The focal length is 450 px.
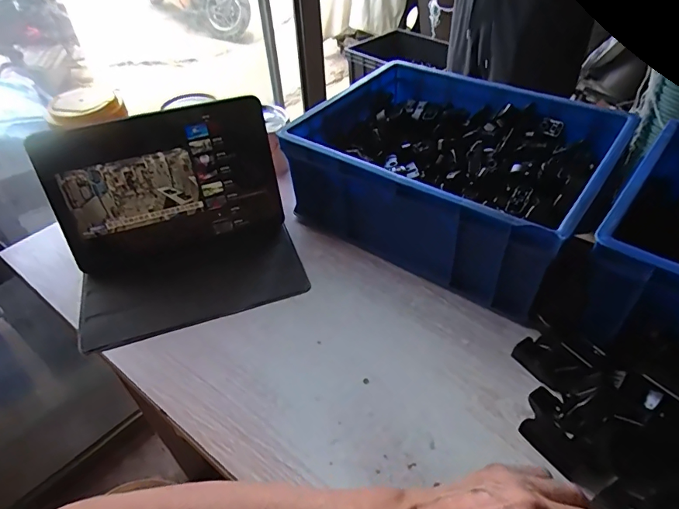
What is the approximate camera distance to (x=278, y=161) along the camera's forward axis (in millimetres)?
692

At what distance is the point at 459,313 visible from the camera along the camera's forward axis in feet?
1.58

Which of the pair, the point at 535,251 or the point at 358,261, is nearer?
the point at 535,251

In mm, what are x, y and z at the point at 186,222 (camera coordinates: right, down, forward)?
(-192, -40, 566)

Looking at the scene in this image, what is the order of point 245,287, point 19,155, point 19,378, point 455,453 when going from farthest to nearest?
point 19,378
point 19,155
point 245,287
point 455,453

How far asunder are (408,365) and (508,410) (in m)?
0.10

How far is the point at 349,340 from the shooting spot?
472 mm

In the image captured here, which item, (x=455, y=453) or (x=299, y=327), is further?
(x=299, y=327)

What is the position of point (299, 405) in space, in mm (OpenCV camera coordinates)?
(-38, 141, 421)

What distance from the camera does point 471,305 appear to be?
487 millimetres

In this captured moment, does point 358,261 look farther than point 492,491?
Yes

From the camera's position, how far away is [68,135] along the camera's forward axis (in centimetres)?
49.5

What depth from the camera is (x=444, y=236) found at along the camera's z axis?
46.5 cm

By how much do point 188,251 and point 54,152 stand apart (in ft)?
0.60

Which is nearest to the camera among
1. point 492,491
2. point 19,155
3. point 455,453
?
point 492,491

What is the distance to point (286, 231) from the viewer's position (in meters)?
0.60

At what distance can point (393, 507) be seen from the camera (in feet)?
1.02

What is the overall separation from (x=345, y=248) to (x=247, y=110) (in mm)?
205

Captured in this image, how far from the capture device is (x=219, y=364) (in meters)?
0.45

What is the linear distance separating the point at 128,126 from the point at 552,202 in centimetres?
46.9

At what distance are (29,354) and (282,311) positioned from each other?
2.972 feet

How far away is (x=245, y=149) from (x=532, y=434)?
0.43m

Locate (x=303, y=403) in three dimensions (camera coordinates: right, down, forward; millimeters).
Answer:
(-34, 139, 423)
